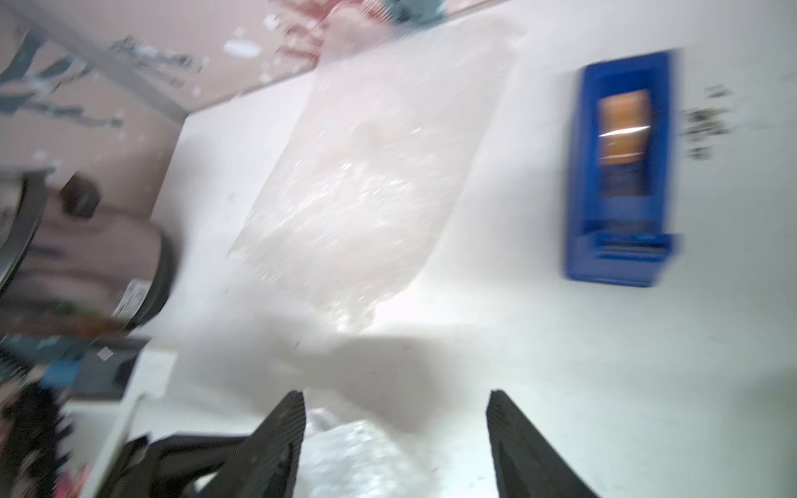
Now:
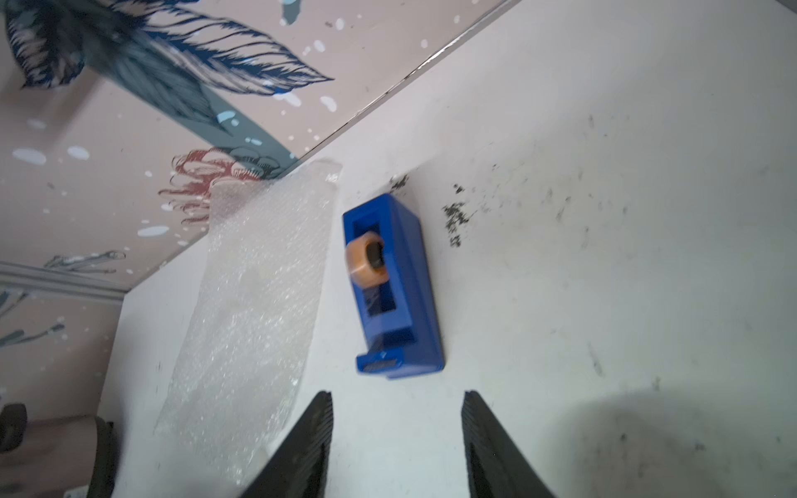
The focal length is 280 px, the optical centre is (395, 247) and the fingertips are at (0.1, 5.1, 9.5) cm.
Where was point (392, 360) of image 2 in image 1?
[657, 248]
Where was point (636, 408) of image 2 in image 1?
out of view
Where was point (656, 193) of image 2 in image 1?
out of view
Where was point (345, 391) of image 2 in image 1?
[495, 277]
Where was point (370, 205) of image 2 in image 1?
[638, 61]
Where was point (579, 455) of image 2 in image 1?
out of view
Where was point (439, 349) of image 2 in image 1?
[663, 263]
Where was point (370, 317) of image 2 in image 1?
[604, 196]
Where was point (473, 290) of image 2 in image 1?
[716, 213]
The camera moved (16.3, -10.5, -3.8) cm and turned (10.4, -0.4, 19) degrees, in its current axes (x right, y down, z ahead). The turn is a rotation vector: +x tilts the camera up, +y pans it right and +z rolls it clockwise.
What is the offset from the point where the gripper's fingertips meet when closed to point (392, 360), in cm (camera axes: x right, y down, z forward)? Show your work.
Match in image 1: (657, 248)
Lens distortion: small
Corrected for the turn = (657, 248) rotated by (-10.4, 0.4, -19) degrees = (652, 212)
Disparity in x = 652 − 392 = 260 px
Pixels from centre = 652 − 395 = 257 px
Depth = (focal length × move right − pixels from centre × move ahead) / disparity = (280 × 16.3 − 257 × (-3.8)) / 260 = (4564 − (-976.6)) / 260 = 5540.6 / 260 = 21.3 cm
Right of the camera ≈ -0.3 cm
Down from the camera ≈ 8.1 cm
From the fingertips = (right, down, depth) − fingertips = (-0.3, 8.1, 21.3) − (0.1, 5.1, 9.5) = (-0.4, 3.0, 11.8) cm
Between the fingers? no
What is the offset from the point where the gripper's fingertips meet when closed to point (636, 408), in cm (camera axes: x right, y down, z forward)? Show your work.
Match in image 1: out of view, so can't triangulate
Estimated depth ≈ 18.6 cm
Right of the camera ≈ 16.1 cm
Down from the camera ≈ 10.1 cm
From the fingertips = (right, down, depth) − fingertips = (16.1, 10.1, 18.6) − (0.1, 5.1, 9.5) = (16.0, 5.0, 9.1) cm
Between the fingers? no
